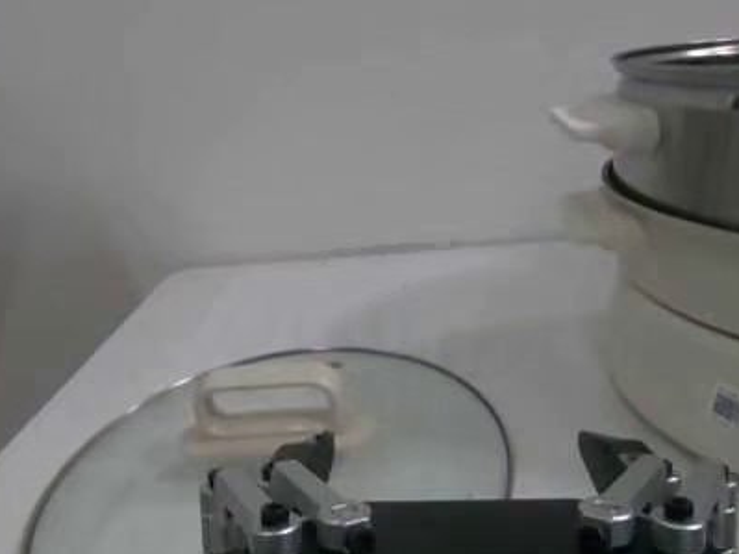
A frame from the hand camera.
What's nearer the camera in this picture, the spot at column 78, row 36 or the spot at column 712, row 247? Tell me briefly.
the spot at column 712, row 247

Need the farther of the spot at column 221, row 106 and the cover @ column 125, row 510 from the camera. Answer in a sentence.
The more distant is the spot at column 221, row 106.

